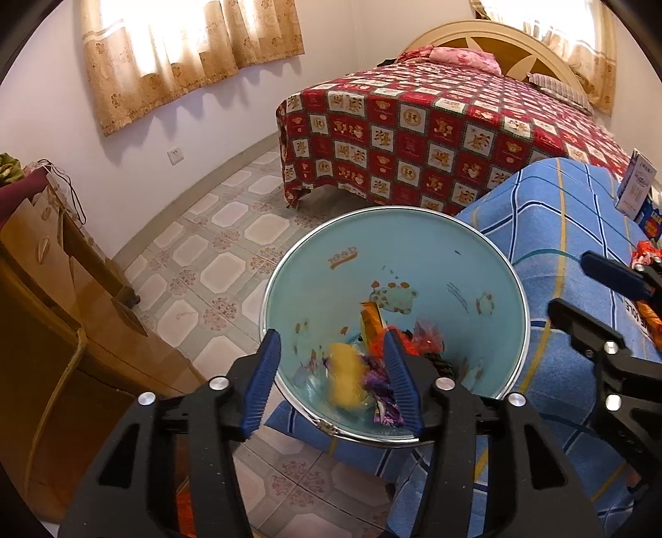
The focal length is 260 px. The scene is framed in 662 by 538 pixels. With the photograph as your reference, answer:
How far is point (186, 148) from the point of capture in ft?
4.01

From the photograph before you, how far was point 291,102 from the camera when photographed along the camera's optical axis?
0.79 meters

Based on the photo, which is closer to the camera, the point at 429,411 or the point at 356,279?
the point at 429,411

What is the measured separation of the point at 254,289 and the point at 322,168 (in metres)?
0.55

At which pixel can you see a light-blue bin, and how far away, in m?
[414,248], 0.282 m

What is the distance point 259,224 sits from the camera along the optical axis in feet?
3.98

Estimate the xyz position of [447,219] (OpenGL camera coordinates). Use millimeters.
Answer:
(117, 53, -235)

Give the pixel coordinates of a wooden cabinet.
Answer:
(50, 298)

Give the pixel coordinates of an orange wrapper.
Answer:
[370, 321]

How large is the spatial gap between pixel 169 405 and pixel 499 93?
1304 millimetres

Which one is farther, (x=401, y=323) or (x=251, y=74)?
(x=251, y=74)

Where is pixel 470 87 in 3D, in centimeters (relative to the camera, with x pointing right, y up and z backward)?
(57.1, 75.8, -72.7)

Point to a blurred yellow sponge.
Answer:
(346, 379)

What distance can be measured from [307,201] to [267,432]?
105.0 cm

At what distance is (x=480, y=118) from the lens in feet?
1.60

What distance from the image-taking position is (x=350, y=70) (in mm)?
2076

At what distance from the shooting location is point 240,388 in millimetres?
74

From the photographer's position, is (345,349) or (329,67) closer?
(345,349)

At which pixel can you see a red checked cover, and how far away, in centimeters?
(435, 133), 60.3 centimeters

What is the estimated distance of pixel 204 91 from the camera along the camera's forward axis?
111.0 centimetres

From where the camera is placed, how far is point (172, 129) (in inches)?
42.47

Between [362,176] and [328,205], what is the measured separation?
0.36 meters
